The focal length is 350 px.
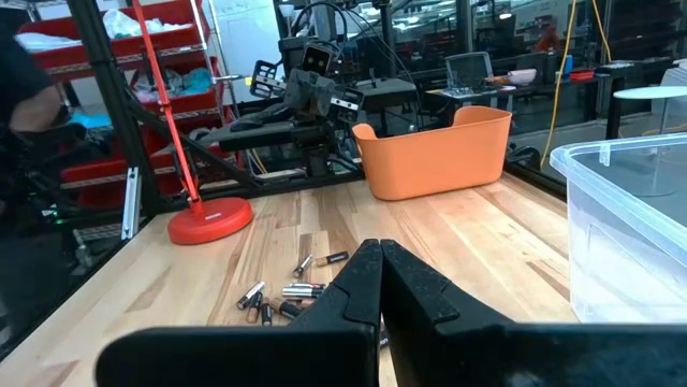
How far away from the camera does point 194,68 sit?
2.290 meters

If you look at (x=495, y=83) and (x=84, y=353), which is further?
(x=495, y=83)

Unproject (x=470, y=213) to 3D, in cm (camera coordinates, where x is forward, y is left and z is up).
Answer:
(52.8, -18.3, -2.9)

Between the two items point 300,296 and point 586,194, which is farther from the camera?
point 300,296

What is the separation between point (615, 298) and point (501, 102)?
3.355 meters

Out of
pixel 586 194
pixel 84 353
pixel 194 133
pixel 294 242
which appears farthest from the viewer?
pixel 194 133

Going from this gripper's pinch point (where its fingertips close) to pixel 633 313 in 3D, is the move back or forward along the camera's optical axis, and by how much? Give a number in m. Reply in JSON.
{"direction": "forward", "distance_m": 0.108}

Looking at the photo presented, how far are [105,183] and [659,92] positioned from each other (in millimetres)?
3597

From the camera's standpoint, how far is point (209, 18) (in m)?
2.347

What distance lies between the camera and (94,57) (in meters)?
0.623

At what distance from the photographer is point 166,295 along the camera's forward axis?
1.434 ft

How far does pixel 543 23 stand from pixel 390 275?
4.399 m

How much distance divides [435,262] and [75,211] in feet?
2.669

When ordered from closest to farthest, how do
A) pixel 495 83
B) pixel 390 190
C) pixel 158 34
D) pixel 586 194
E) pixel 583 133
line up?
1. pixel 586 194
2. pixel 390 190
3. pixel 158 34
4. pixel 495 83
5. pixel 583 133

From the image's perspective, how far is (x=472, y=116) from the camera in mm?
700

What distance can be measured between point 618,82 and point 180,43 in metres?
2.986

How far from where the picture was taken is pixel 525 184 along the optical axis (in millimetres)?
606

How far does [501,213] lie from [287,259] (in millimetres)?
320

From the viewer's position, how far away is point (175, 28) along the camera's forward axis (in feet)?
6.643

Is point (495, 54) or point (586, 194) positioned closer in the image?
point (586, 194)

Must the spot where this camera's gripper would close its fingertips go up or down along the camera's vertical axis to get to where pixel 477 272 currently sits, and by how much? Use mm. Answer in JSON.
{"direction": "down", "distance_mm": 69}

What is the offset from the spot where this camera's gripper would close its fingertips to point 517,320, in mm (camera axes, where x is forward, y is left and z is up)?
(204, -141, -96)

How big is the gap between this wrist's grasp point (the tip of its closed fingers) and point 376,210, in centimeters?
48.5

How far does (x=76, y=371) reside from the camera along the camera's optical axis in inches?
13.03

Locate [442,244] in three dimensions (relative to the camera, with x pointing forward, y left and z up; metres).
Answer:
(0.456, -0.121, -0.065)

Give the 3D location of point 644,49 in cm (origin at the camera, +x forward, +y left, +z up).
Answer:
(383.5, -327.3, 160.7)

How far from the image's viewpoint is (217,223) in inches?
22.65
